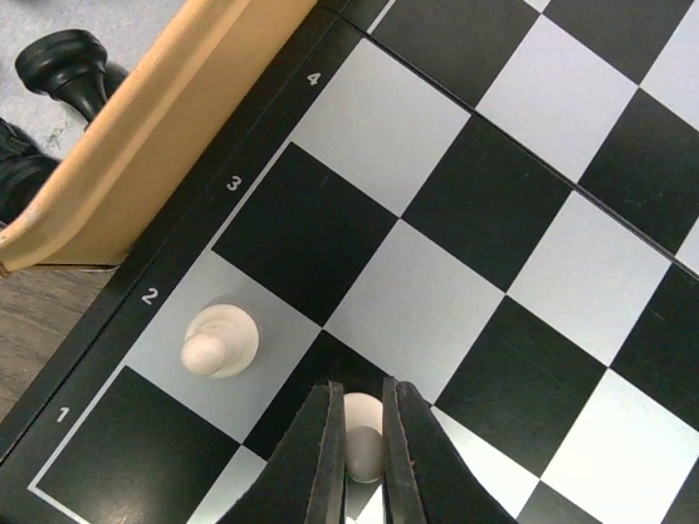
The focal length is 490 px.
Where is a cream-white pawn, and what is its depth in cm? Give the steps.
Pixel: (363, 409)
Edge pixels: (363, 393), (365, 481)
Size in pixels = √((365 − 363)² + (481 − 393)²) = 88 px
Actual size ≈ 1.8 cm
Distance = focal length × actual size / size in pixels = 490 × 1.8 / 88 = 10.0 cm
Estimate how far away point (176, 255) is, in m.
0.112
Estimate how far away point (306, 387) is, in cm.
11.3
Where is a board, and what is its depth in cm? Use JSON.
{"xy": [480, 192], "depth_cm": 12.0}
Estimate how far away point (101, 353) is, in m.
0.109
